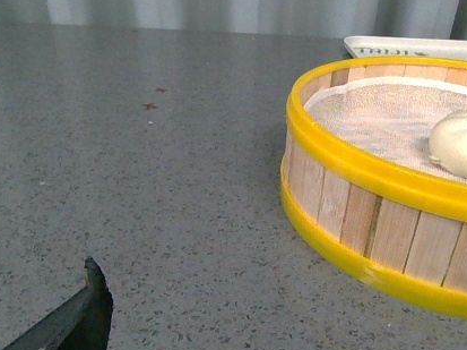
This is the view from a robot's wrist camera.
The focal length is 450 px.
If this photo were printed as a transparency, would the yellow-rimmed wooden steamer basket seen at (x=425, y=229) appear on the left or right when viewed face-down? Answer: left
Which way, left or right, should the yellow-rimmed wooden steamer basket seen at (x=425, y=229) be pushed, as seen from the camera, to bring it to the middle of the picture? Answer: left
